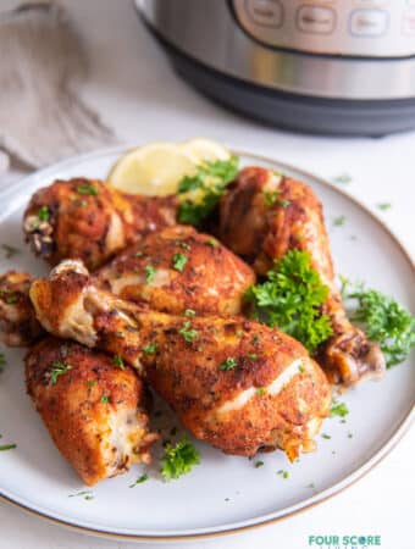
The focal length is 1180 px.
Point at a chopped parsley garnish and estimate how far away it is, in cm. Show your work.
Position in the image: (293, 299)
Edges: (276, 261), (314, 350)
Span in the image = √((314 − 276)² + (350 − 261)²) = 97 px
Real span ≈ 4.5 cm
Distance from the camera = focal length × real span / span in the image = 1180 × 4.5 / 97 = 54.7 cm
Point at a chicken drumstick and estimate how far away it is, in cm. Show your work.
Position in the image: (199, 364)
Edges: (33, 286), (319, 422)
Span in the image = √((319 − 33)² + (422 − 286)²) = 317 px
Real span ≈ 13.5 cm
Distance from the camera = focal length × real span / span in the image = 1180 × 13.5 / 317 = 50.3 cm
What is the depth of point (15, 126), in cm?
70.5
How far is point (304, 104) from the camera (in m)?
0.653
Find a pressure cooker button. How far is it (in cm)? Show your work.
Position in the image: (369, 22)
Edges: (350, 23), (388, 21)
Span in the image = √((388 − 350)² + (23 − 21)²) = 38 px
Real span ≈ 2.0 cm
Distance from the camera = focal length × real span / span in the image = 1180 × 2.0 / 38 = 62.1 cm
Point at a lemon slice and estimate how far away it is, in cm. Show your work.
Position in the image: (153, 170)
Edges: (108, 179), (197, 160)
Span in the image = √((197 − 108)² + (179 − 160)²) = 91 px
Real span ≈ 4.9 cm
Distance from the camera = focal length × real span / span in the image = 1180 × 4.9 / 91 = 63.5 cm
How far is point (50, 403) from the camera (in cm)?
50.2
